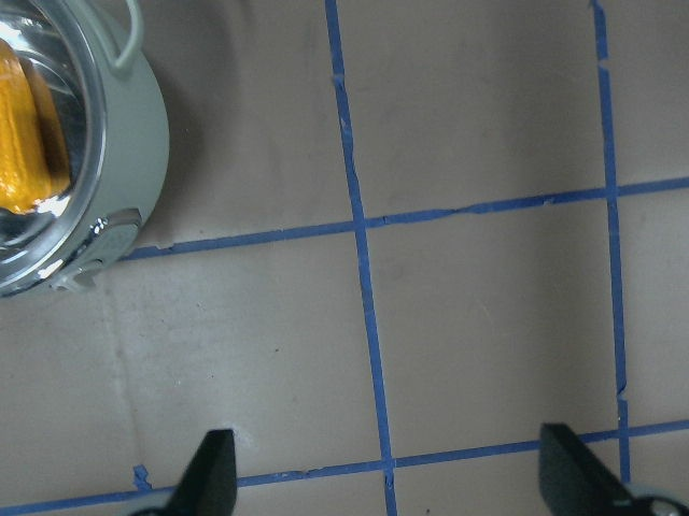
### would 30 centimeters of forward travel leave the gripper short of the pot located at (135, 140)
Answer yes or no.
no

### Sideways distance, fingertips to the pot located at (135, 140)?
6.6 inches to the left

